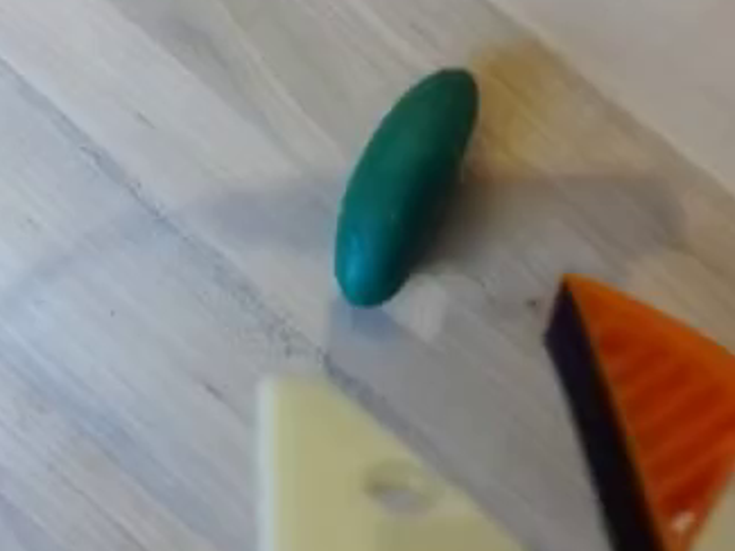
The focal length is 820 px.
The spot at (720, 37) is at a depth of 32 centimetres.
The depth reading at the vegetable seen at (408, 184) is 29 centimetres.
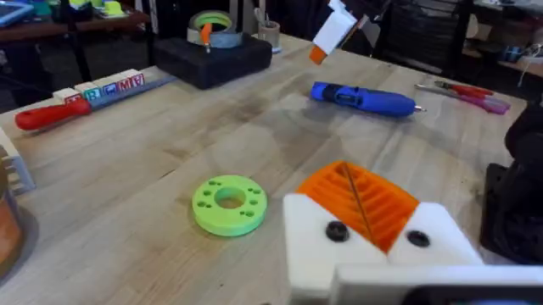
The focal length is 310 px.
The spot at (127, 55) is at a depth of 289 centimetres.
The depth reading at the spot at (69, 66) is 259 centimetres.
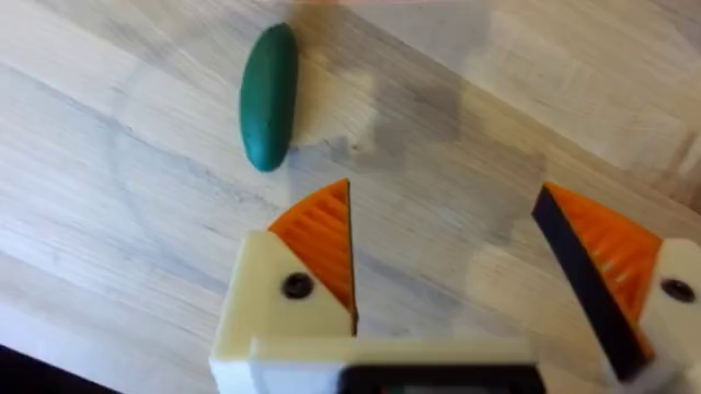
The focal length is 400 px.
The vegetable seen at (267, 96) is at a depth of 25 centimetres.
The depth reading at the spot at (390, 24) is 27 centimetres.
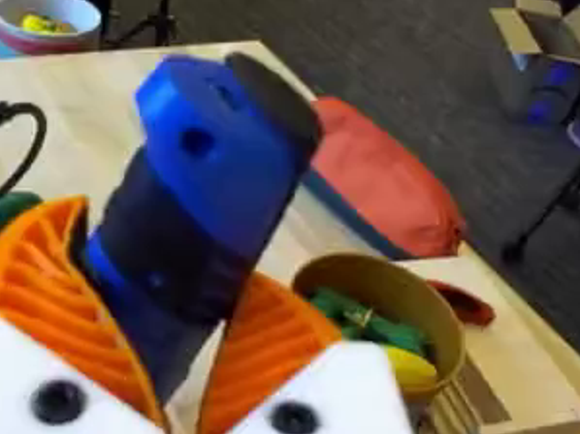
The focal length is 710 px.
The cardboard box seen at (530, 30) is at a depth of 327 centimetres.
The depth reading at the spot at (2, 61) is 87 centimetres.
